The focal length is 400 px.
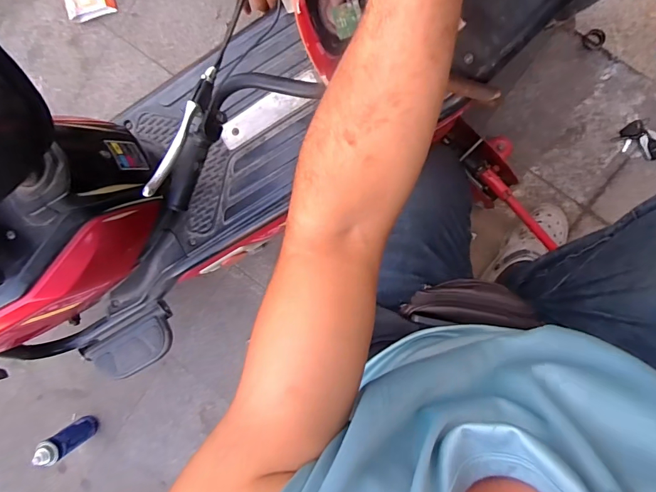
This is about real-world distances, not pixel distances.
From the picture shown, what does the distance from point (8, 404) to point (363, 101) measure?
124.5cm

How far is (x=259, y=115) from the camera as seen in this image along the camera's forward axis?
0.634 metres

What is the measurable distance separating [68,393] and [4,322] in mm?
716

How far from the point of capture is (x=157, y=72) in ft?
3.391

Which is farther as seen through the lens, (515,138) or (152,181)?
(515,138)

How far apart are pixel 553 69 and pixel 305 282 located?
3.129 ft

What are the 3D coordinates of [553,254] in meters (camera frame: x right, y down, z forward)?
(0.412, 0.015, 0.733)

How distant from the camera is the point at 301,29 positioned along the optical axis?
0.439 meters

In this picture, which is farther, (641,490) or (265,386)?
(265,386)

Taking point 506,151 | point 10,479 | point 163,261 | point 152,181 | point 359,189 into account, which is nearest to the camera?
point 359,189

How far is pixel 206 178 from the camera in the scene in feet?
2.129

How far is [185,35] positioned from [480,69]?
774 millimetres

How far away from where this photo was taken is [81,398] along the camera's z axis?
108.9cm

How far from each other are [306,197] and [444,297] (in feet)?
1.078

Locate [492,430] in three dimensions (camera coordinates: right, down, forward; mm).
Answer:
(99, 111, 241)

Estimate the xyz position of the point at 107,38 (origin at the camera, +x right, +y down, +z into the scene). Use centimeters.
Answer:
(-57.1, -53.7, 104.0)

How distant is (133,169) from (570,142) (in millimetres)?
900

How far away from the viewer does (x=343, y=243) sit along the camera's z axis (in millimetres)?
311

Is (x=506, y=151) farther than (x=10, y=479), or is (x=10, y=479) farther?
(x=10, y=479)

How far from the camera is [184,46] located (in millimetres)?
992

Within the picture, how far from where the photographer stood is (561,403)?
263 mm

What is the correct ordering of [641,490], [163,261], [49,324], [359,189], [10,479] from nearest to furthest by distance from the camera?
[641,490] < [359,189] < [49,324] < [163,261] < [10,479]

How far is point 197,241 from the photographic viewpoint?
66.6 cm
